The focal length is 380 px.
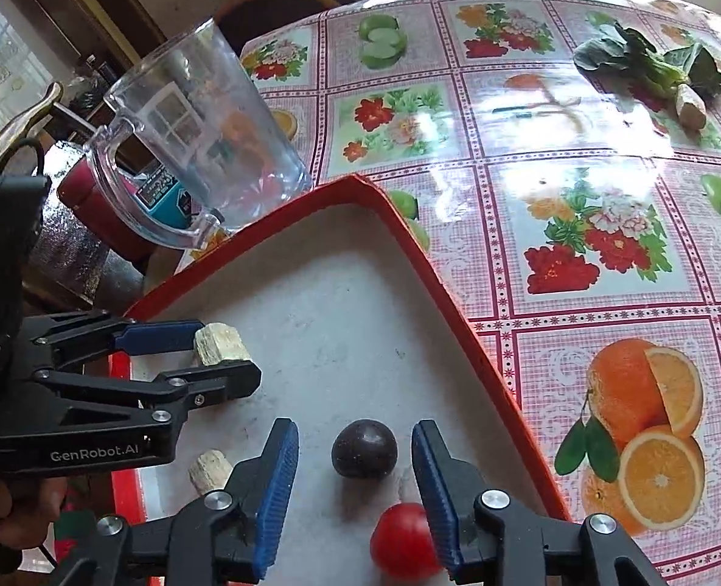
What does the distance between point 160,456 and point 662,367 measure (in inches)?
8.62

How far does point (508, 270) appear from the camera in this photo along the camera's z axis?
18.8 cm

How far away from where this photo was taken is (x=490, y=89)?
0.269 metres

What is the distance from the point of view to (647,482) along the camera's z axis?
11.0cm

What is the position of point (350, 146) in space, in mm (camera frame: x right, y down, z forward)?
(-7, -120, 289)

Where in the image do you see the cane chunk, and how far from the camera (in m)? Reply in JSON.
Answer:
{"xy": [219, 344], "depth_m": 0.191}

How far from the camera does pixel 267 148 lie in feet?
0.750

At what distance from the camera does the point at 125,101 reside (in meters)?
0.158

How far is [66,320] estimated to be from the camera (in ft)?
0.548

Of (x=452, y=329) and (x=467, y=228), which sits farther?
(x=467, y=228)

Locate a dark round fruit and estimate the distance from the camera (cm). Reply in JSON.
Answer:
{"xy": [364, 450], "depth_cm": 14.1}

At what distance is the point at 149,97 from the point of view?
0.531 ft

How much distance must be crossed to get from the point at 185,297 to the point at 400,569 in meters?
0.213

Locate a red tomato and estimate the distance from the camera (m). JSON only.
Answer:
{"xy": [405, 541], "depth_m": 0.111}

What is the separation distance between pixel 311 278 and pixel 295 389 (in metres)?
0.068

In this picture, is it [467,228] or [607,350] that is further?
[467,228]

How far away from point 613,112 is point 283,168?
0.261 meters

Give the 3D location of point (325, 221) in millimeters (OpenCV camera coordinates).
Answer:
(-22, -45, 233)

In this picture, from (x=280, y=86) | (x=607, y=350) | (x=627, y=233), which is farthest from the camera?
(x=280, y=86)

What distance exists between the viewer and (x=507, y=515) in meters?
0.065
